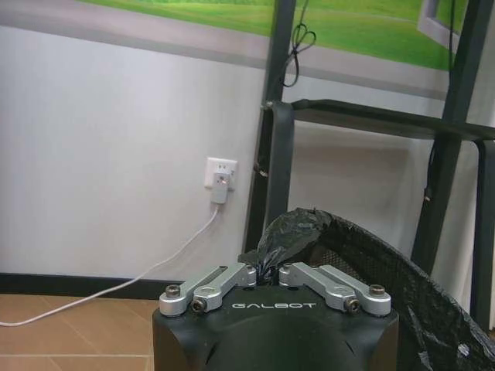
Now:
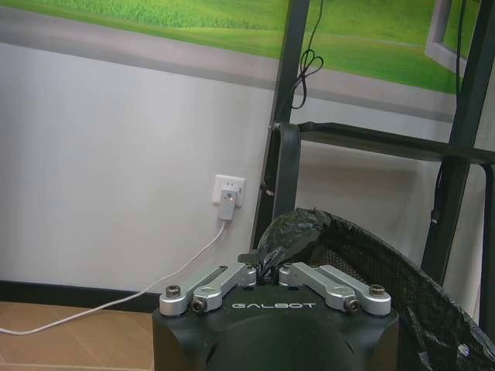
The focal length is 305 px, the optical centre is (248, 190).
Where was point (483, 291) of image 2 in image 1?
[474, 266]
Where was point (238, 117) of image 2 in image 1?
[229, 97]
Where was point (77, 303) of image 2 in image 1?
[70, 292]
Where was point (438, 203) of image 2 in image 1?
[431, 181]
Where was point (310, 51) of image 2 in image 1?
[302, 25]
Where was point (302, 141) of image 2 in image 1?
[296, 121]
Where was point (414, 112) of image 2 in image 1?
[406, 90]
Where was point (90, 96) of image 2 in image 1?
[72, 78]
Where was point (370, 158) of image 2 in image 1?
[363, 138]
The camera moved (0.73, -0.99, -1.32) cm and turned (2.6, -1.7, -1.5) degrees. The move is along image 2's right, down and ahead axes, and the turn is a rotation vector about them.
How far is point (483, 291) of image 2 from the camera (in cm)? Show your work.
Same point in image 1: (474, 266)
Lens distortion: small
Without the rotation = (474, 266) rotated by (-2.6, 1.7, 1.5) degrees = (489, 289)
Shift in x = 489 - 483 = 6 px, too small to triangulate
Estimated depth ≈ 70.7 cm
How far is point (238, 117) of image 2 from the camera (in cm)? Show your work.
Same point in image 1: (229, 97)
Lens distortion: small
Without the rotation = (229, 97) rotated by (-2.6, 1.7, 1.5) degrees = (240, 112)
Shift in y = 112 - 117 = -5 px, too small to triangulate
Estimated depth ≈ 86.0 cm
